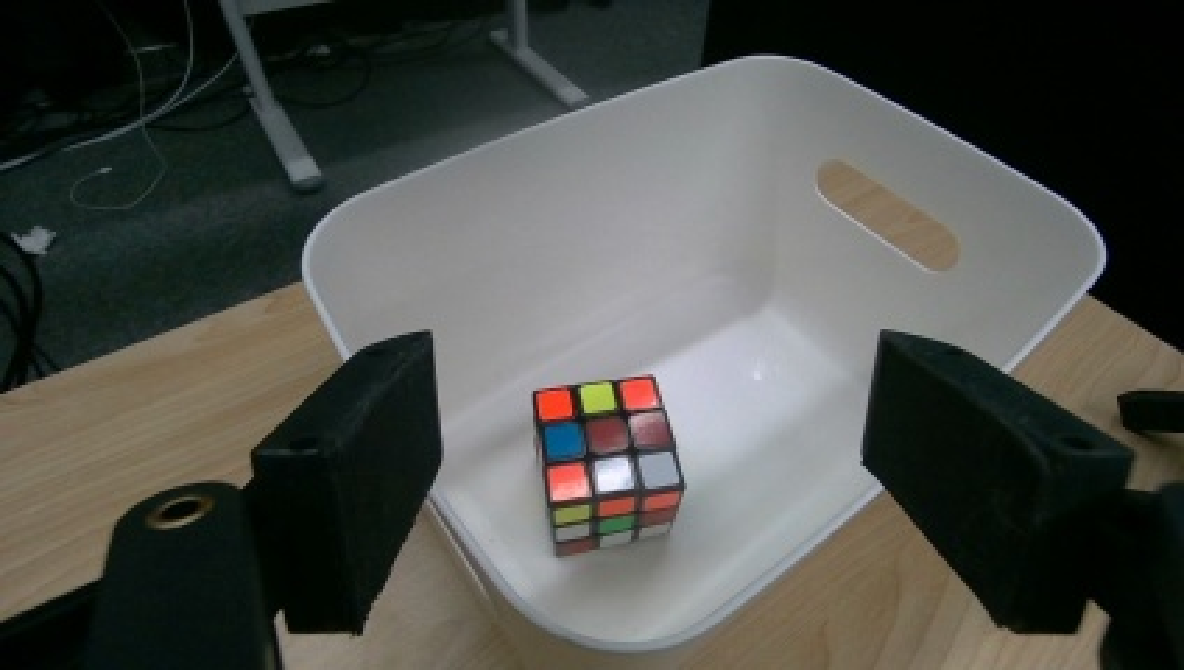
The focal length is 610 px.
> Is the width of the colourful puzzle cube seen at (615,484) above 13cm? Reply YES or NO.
NO
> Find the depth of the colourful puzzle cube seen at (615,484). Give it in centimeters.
About 24cm
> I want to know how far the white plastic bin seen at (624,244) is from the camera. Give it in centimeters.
About 33cm
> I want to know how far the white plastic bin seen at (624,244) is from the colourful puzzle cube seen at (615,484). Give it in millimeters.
About 139mm
